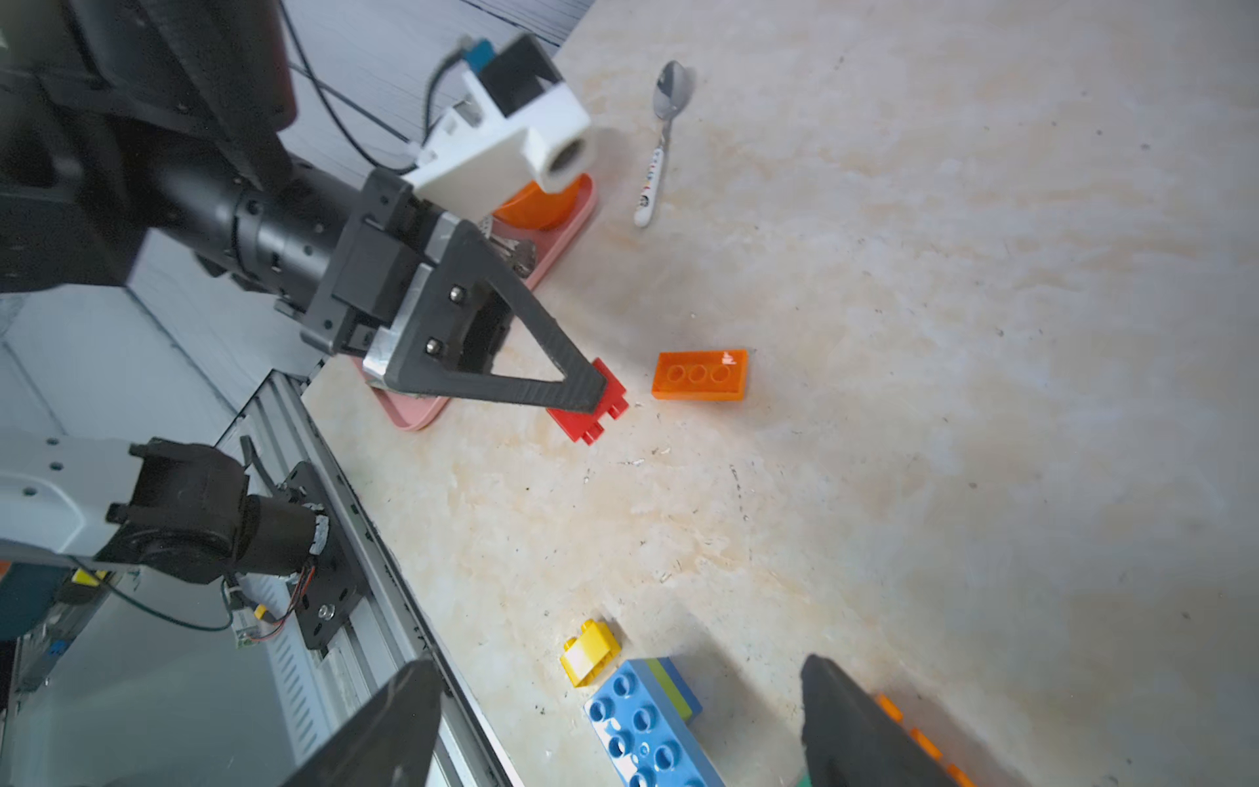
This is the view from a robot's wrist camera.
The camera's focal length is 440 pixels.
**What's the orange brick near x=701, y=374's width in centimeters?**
3.3cm

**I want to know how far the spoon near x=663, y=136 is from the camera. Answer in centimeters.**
41.9cm

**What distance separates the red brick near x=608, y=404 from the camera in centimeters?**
18.8cm

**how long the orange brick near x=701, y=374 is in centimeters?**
6.5cm

